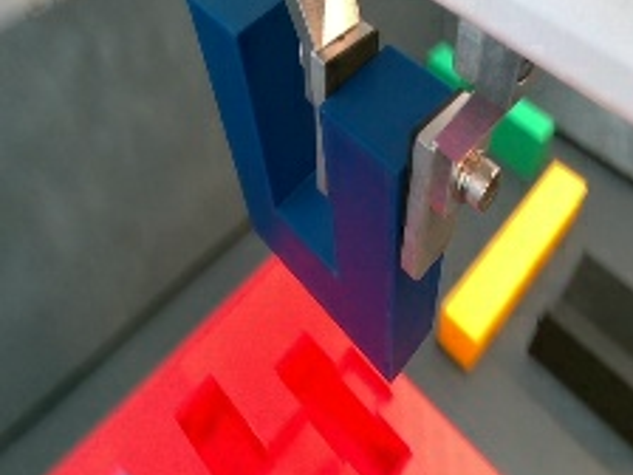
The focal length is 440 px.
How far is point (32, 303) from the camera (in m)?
0.360
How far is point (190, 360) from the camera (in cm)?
33.3
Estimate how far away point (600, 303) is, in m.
0.403
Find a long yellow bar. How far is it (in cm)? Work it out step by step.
Location: (487, 292)
Edge pixels: (447, 348), (573, 174)
Size in the image = sqrt((573 - 447)**2 + (348 - 174)**2) = 215 px
True size ~ 20.3 cm
Depth = focal length * true size / size in the image = 440 * 20.3 / 215 = 41.5 cm
